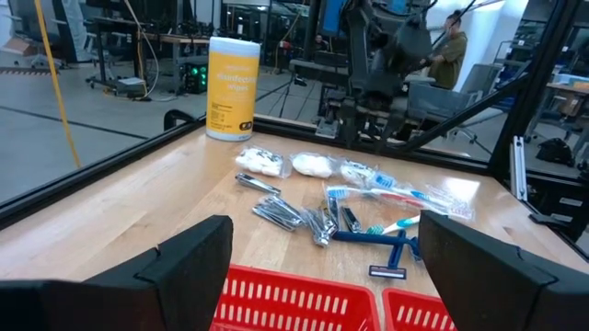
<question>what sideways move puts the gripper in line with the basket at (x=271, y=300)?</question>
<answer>3.2 cm left.</answer>
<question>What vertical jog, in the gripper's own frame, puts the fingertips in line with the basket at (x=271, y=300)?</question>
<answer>13.3 cm down.</answer>
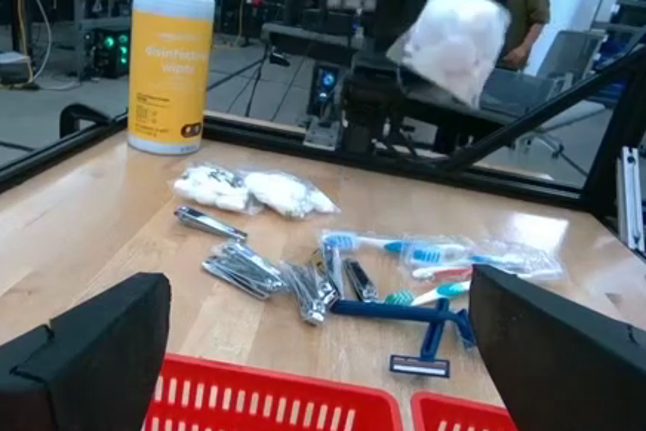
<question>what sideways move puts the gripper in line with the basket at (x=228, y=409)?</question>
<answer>3.4 cm left.</answer>
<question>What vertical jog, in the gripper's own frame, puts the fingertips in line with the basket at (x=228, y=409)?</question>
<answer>13.3 cm down.</answer>
